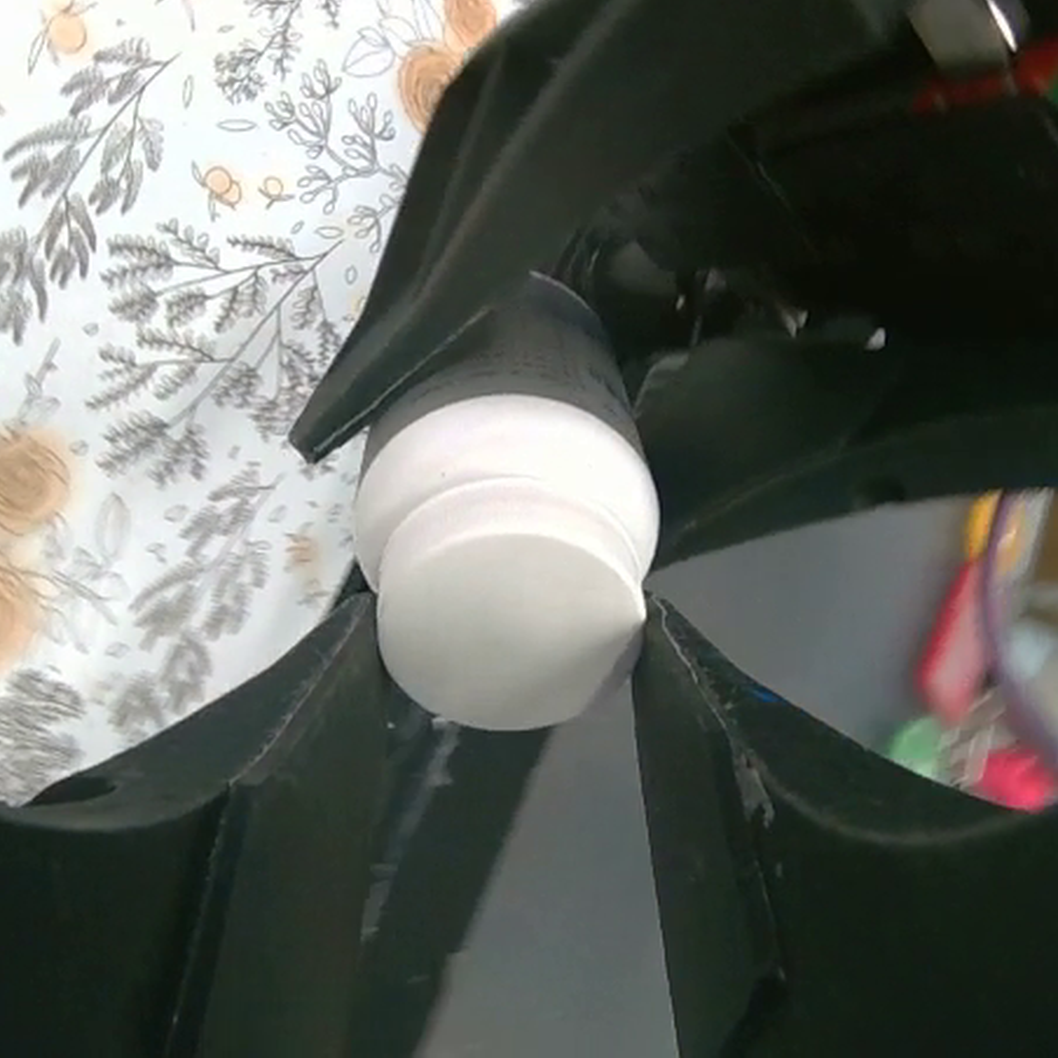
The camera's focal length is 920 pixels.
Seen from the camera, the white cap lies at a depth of 5.0 inches.
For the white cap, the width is 1.5 inches.
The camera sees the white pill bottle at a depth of 5.0 inches.
